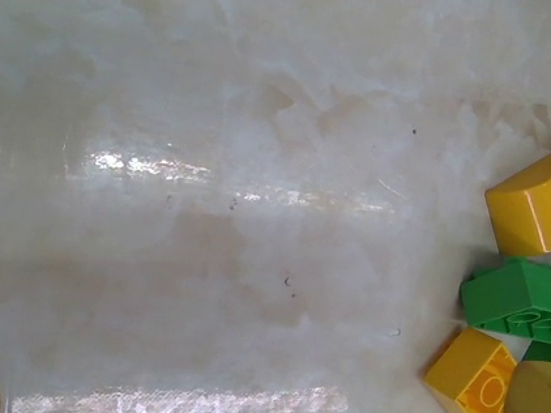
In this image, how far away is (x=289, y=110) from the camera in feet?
0.61

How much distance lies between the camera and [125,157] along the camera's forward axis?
0.16 metres

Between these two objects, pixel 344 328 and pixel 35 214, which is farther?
pixel 344 328

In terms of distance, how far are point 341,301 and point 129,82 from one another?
11.5cm

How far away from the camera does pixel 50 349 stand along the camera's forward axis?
0.16 m

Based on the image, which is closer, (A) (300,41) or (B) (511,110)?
(A) (300,41)

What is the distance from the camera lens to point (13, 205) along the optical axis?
0.15 metres

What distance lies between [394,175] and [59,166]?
0.13 meters

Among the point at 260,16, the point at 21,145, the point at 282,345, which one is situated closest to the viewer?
the point at 21,145

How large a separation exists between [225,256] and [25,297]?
0.217ft

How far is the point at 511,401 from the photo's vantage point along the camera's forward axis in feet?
0.32

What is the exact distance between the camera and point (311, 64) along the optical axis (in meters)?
0.19

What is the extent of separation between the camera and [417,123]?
210 millimetres

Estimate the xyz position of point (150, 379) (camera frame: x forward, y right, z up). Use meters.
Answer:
(0.176, -0.043, -0.060)

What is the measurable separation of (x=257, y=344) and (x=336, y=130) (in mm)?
85

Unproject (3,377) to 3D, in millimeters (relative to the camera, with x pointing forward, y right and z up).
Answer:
(155, -85, -53)

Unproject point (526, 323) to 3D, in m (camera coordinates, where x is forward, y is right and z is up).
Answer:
(0.219, 0.104, -0.048)

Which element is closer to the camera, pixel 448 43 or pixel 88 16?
pixel 88 16

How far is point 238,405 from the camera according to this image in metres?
0.19

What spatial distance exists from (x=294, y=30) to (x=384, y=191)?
7.2 cm

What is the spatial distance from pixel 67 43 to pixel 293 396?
5.93 inches

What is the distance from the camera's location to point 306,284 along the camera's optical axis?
0.649ft

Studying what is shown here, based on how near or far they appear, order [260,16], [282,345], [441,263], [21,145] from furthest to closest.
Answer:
[441,263]
[282,345]
[260,16]
[21,145]
